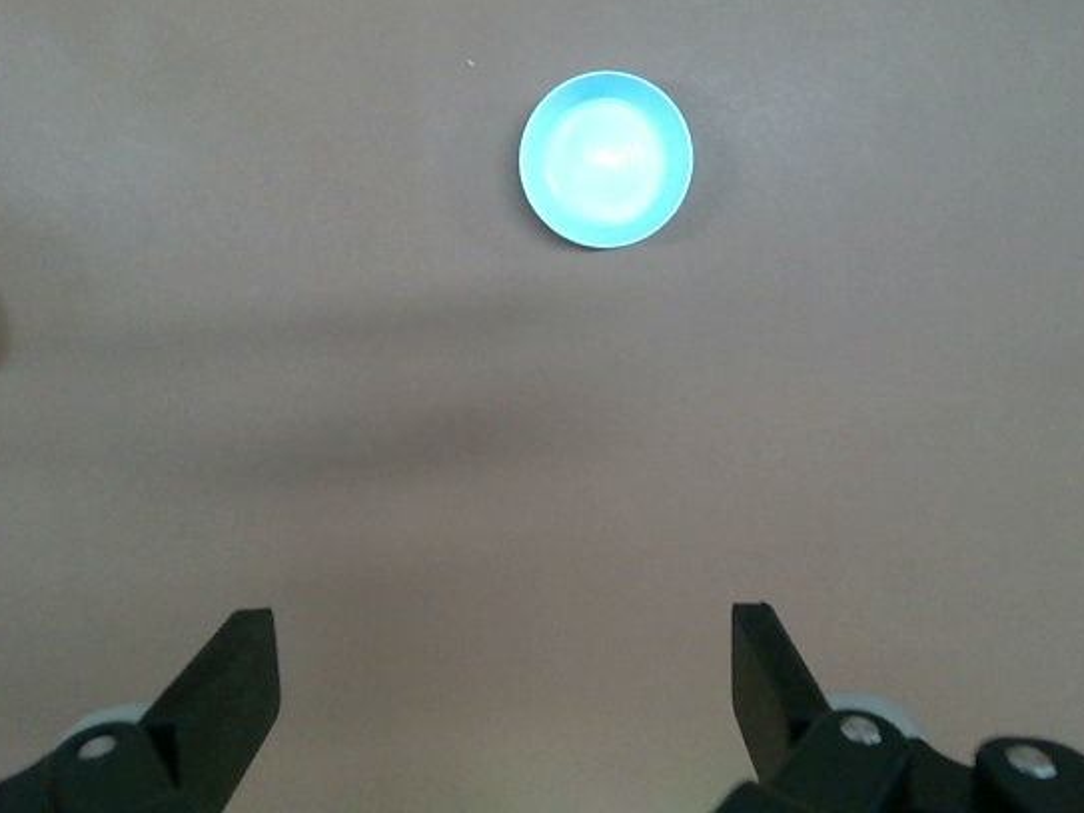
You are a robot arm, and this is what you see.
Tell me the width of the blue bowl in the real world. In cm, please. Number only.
12.3
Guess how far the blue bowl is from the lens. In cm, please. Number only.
57.1
